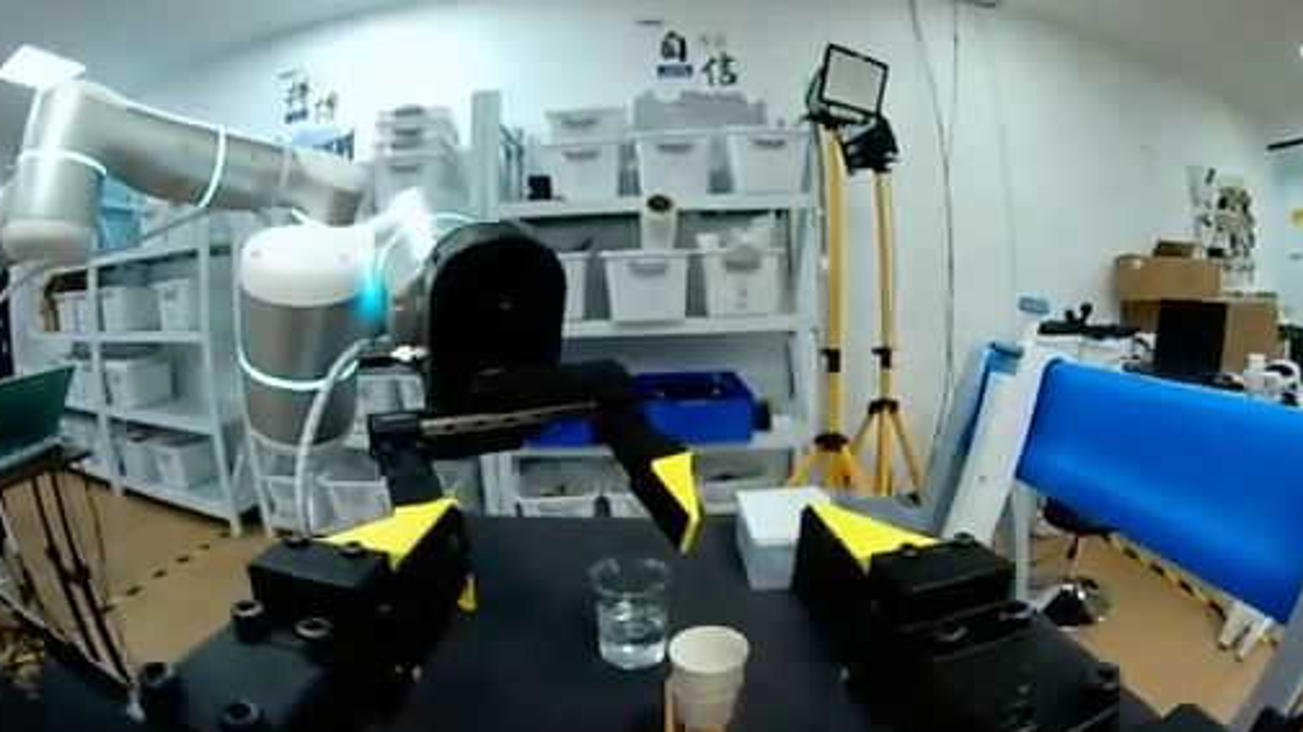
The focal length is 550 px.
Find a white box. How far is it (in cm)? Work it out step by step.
Location: (642, 280)
Edge pixels: (608, 287), (686, 287)
Apparent span = 686 − 608 = 78 px
Real span ≈ 25.2 cm
Distance = focal length × real span ÷ apparent span = 550 × 25.2 ÷ 78 = 177.7 cm
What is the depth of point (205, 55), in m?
2.324
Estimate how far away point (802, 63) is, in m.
2.302
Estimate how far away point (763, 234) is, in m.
1.688
